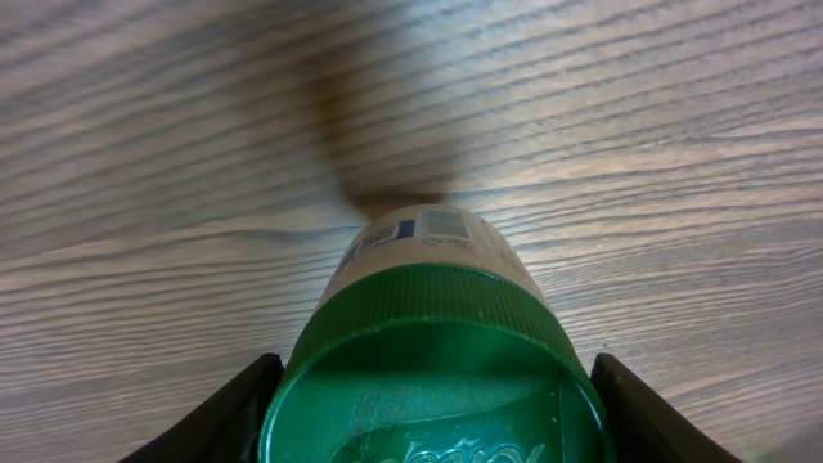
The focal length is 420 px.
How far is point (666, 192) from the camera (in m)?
0.193
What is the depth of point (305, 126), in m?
0.161
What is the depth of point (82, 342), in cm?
19.9
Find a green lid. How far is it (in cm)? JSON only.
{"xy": [435, 377], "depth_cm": 7.4}
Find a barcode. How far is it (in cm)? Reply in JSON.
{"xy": [444, 223], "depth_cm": 12.1}
